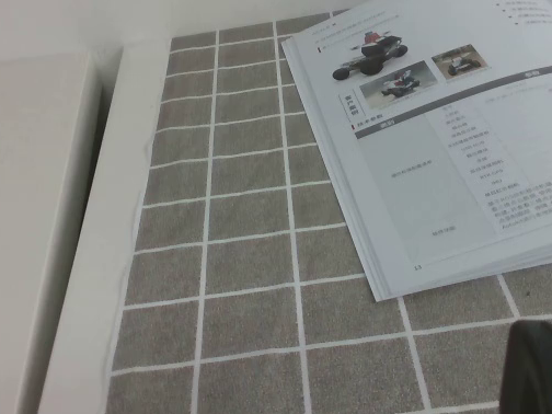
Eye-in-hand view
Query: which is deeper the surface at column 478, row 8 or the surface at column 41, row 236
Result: surface at column 478, row 8
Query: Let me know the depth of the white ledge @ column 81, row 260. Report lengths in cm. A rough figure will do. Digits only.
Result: 38
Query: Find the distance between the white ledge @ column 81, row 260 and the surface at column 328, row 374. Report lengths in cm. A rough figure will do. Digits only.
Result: 16
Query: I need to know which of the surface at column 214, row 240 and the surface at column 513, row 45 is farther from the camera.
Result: surface at column 513, row 45
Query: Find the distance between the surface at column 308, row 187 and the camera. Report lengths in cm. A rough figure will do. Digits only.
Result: 39
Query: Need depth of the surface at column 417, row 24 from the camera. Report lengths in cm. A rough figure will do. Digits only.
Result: 50
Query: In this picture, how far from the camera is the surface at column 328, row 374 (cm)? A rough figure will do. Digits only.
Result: 29
